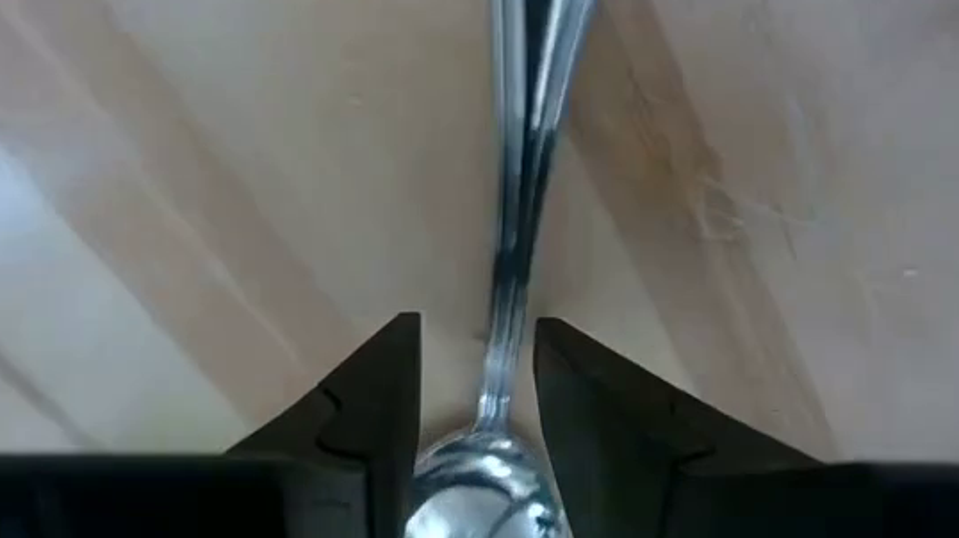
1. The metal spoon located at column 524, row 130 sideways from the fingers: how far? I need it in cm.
The off-center distance of the metal spoon located at column 524, row 130 from the gripper centerline is 0.5 centimetres to the right.
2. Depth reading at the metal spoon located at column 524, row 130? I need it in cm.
The estimated depth of the metal spoon located at column 524, row 130 from the camera is 9.5 centimetres.
